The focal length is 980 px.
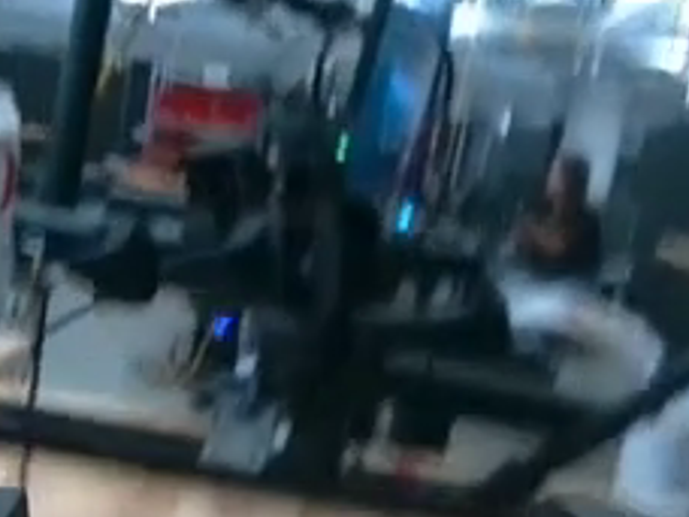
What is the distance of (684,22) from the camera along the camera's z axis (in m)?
3.828

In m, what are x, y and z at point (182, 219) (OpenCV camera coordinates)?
(-0.111, -0.026, 0.662)

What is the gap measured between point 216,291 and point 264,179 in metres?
0.093

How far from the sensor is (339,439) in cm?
79.0

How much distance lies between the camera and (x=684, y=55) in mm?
3834

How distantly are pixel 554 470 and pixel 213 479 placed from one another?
0.265m

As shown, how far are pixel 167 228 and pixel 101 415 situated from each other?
25.6cm

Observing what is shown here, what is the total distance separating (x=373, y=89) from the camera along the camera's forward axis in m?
1.027

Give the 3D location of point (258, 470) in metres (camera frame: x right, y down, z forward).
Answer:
(-0.070, 0.169, 0.768)

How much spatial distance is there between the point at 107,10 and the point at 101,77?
0.286ft

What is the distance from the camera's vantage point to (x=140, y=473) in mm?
758

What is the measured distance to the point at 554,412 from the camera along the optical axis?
107.8 cm

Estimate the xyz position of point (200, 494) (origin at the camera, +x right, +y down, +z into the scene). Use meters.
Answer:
(-0.112, 0.182, 0.738)

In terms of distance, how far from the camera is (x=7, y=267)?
0.463 metres

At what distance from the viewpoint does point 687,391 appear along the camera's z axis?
2.526 ft

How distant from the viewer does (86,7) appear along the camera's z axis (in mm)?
1317
